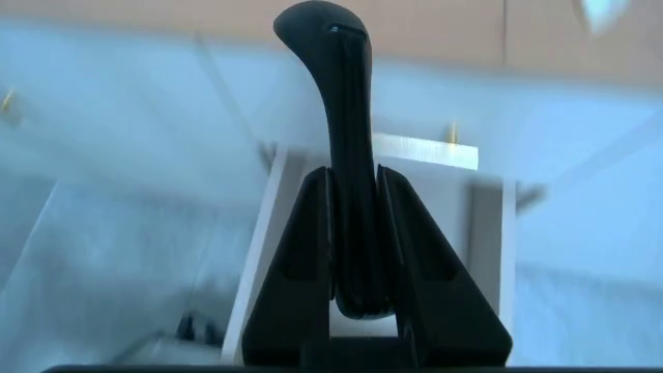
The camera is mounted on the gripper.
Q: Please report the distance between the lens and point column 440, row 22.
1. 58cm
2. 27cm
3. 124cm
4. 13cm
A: 2
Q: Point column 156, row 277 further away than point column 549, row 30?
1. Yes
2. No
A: 1
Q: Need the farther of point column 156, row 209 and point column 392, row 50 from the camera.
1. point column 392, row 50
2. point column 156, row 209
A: 2
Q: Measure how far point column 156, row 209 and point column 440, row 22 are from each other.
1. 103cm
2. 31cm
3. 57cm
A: 1
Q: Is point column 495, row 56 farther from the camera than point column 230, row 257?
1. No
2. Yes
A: 1
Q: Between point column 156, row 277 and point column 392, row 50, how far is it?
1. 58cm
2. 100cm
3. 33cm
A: 2
